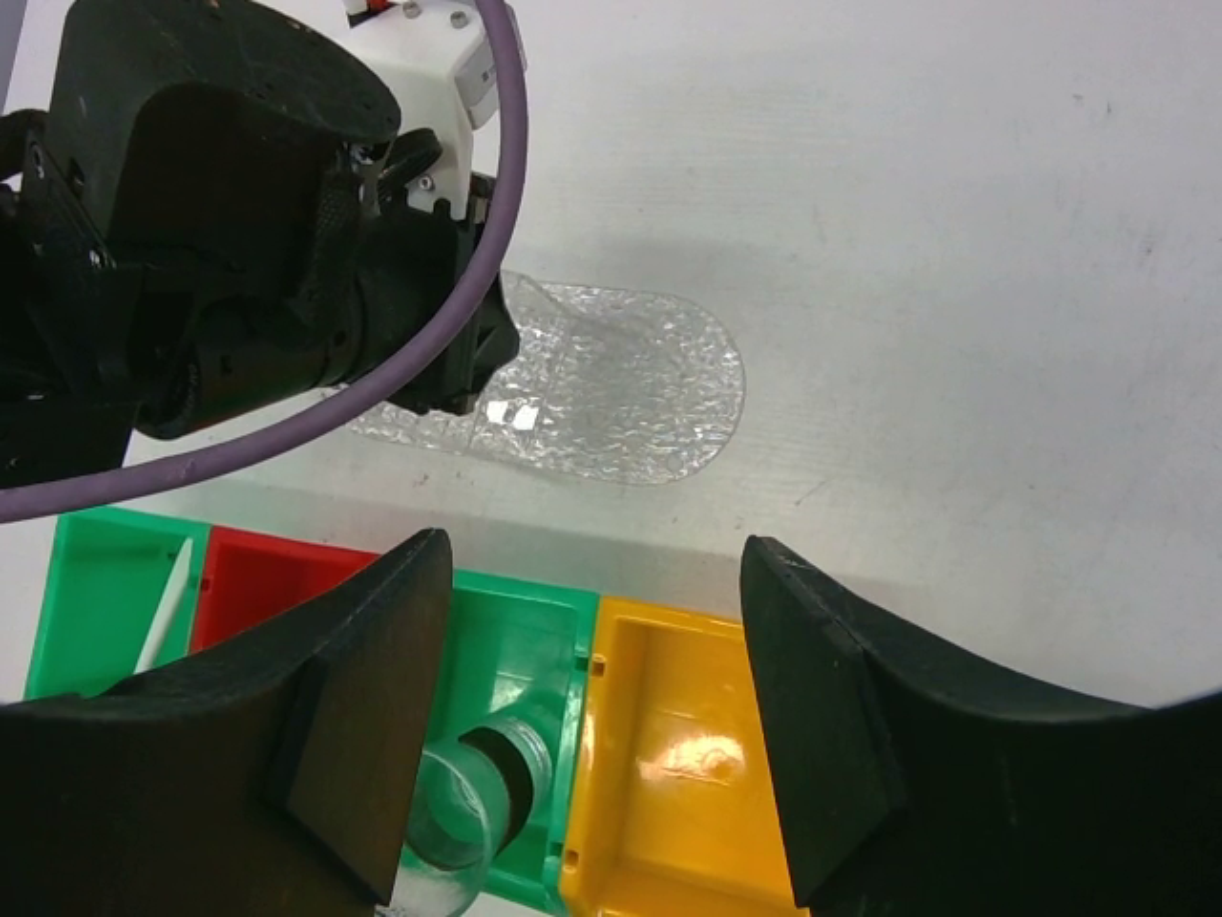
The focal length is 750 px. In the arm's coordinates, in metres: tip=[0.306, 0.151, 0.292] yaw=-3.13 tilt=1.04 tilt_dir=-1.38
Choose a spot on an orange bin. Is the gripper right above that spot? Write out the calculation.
Orange bin: at (673, 816)
Going straight down, the gripper lands at: (749, 560)
Offset right in the image: about -0.046 m
Offset up in the image: about -0.141 m
Image right, in the arm's axes = (cos(yaw), sin(yaw)) = (cos(-3.13), sin(-3.13)) = (-1.000, -0.012)
Image up, in the arm's axes = (-sin(yaw), cos(yaw)) = (0.012, -1.000)
Move = offset right * image right + offset up * image up = -0.046 * (-1.000, -0.012) + (-0.141) * (0.012, -1.000) = (0.044, 0.142) m
Goal = tip + move = (0.306, 0.151) + (0.044, 0.142) = (0.350, 0.293) m
Length of the move = sqrt(0.044^2 + 0.142^2) = 0.149 m
Lined up (within 0.02 m)? 0.149 >= 0.02, so no
